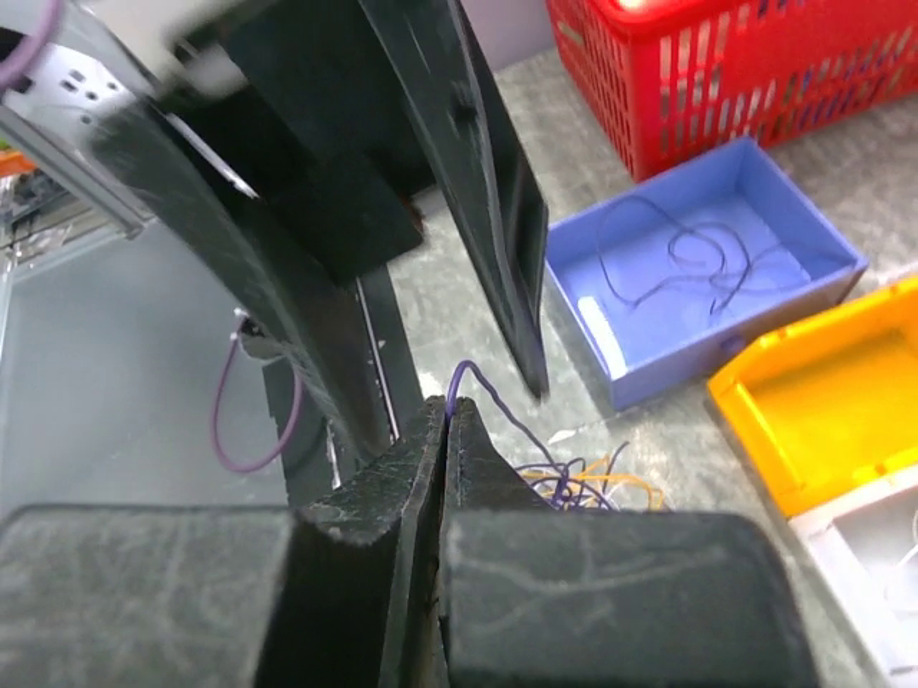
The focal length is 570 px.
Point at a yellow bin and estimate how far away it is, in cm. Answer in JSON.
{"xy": [818, 400], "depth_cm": 47.2}
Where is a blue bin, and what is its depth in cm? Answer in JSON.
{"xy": [677, 321], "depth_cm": 53.4}
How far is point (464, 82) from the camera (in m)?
0.144
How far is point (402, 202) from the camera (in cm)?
19.7
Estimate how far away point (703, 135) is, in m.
0.534
